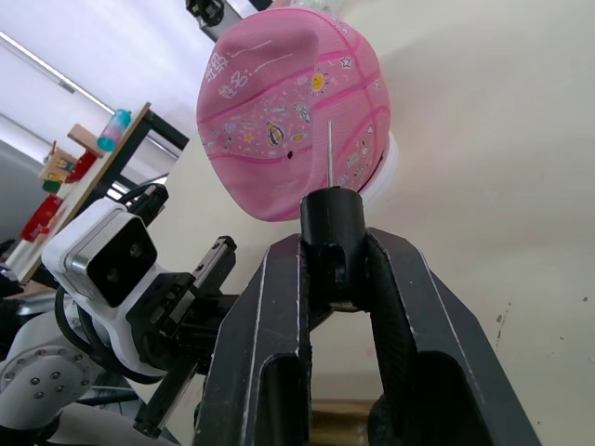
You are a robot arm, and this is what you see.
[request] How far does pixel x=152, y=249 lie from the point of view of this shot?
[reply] 0.212 m
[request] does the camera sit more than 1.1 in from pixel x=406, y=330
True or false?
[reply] true
